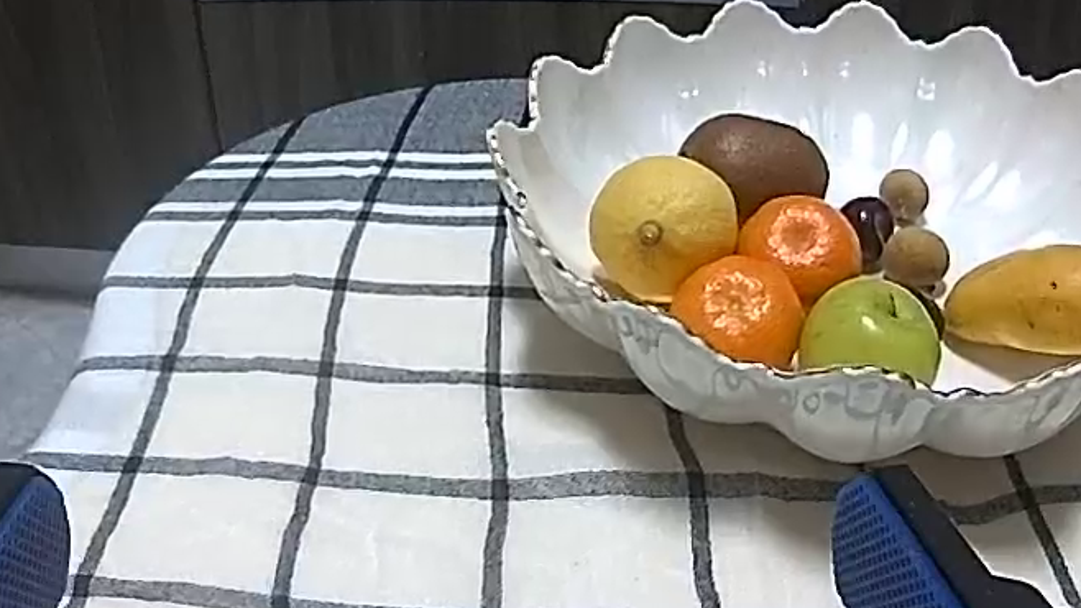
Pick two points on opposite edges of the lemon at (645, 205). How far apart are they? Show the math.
True span ≈ 4.4 cm
Endpoints: (617, 171), (697, 267)
Span in pixels = √((697 − 617)² + (267 − 171)²) = 125 px
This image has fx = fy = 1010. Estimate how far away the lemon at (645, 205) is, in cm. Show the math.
Distance from the camera = focal length × true span ÷ span in pixels = 1010 × 4.4 ÷ 125 = 35.6 cm
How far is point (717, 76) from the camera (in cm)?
46.7
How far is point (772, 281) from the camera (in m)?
0.322
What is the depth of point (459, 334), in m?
0.382
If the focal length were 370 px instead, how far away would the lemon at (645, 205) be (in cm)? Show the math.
Distance from the camera = focal length × true span ÷ span in pixels = 370 × 4.4 ÷ 125 = 13.0 cm
